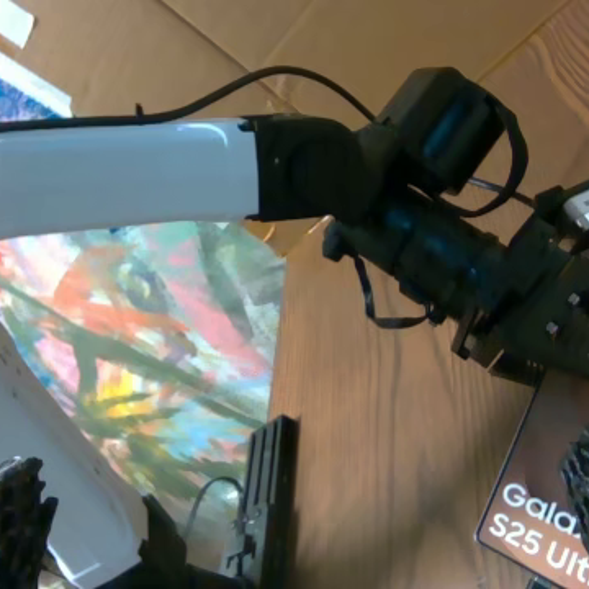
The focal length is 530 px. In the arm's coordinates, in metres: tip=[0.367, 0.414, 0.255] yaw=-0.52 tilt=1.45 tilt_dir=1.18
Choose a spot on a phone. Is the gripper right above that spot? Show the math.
Phone: pixel (527, 524)
Going straight down, the gripper lands: right of the picture
Offset right in the picture ≈ -0.045 m
Offset up in the picture ≈ 0.105 m
Picture right, in the arm's axes = (cos(yaw), sin(yaw)) = (cos(-0.52), sin(-0.52)) = (0.868, -0.497)
Picture up, in the arm's axes = (-sin(yaw), cos(yaw)) = (0.497, 0.868)
Move = offset right * picture right + offset up * picture up = -0.045 * (0.868, -0.497) + 0.105 * (0.497, 0.868) = (0.013, 0.114) m
Target = tip + move = (0.367, 0.414) + (0.013, 0.114) = (0.380, 0.528) m
Distance to move = sqrt(0.013^2 + 0.114^2) = 0.115 m
Lined up (within 0.02 m)? 0.115 >= 0.02, so no
